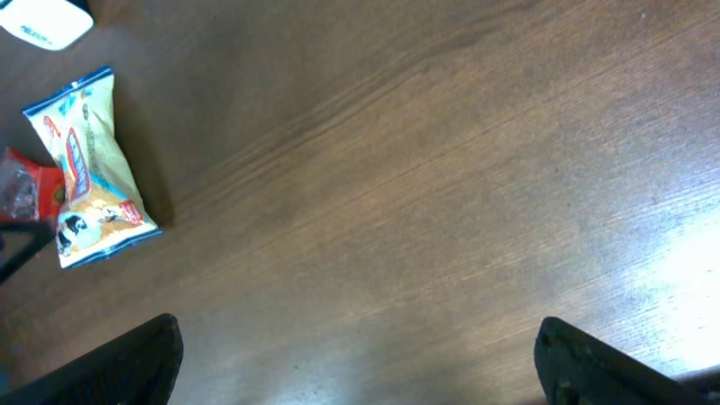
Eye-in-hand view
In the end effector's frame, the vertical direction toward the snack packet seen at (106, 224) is down.
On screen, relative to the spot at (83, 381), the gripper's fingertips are higher.
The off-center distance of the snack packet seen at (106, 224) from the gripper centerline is 29 cm left.
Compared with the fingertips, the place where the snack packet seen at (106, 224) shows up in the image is higher.
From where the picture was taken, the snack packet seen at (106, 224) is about 41 cm away.
